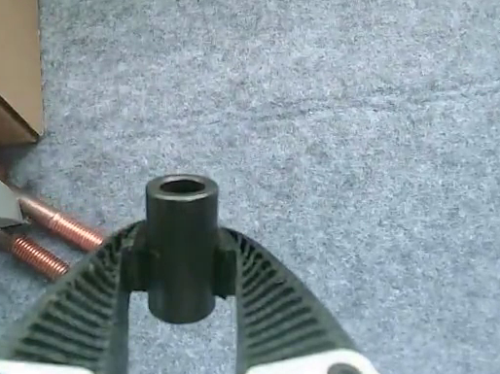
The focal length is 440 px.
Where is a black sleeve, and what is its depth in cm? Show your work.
Position in the image: (182, 211)
Edges: (178, 324), (182, 174)
Size in the image = √((182 − 178)² + (324 − 174)²) = 150 px
Actual size ≈ 3.9 cm
Depth = focal length × actual size / size in the image = 440 × 3.9 / 150 = 11.4 cm
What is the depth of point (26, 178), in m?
0.216
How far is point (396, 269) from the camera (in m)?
0.196
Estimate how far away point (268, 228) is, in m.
0.205
